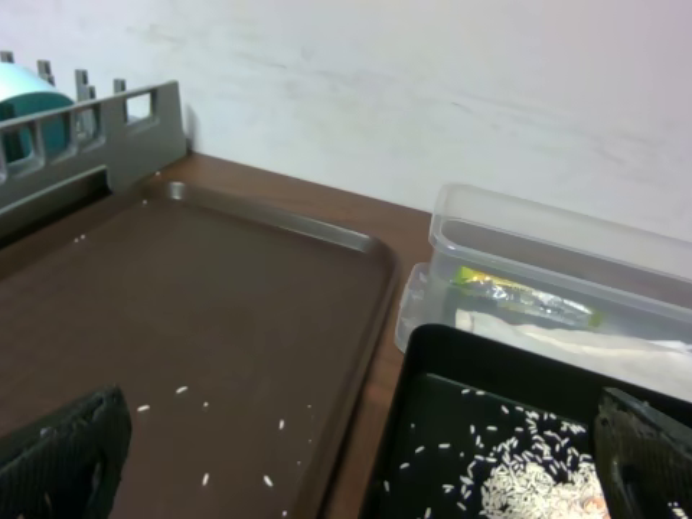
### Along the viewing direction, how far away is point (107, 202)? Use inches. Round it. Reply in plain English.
Along the camera's viewing axis, point (107, 202) is 18in out.

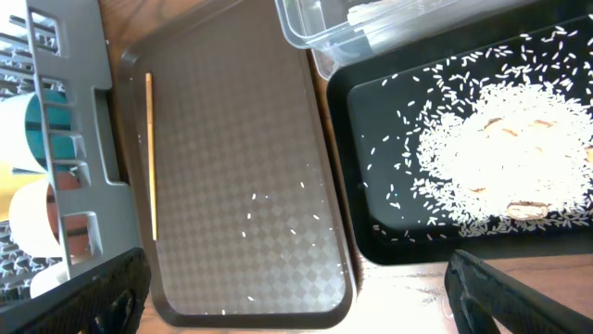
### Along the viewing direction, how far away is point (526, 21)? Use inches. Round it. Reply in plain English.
Along the camera's viewing axis, point (526, 21) is 10in out.

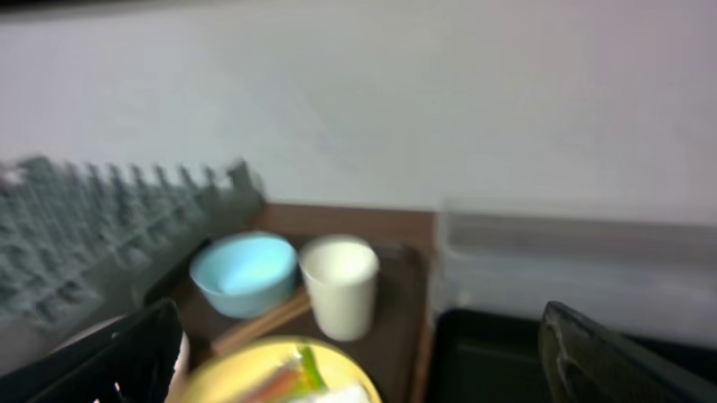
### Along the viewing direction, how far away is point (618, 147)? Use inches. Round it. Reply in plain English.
Along the camera's viewing axis, point (618, 147) is 21in out.

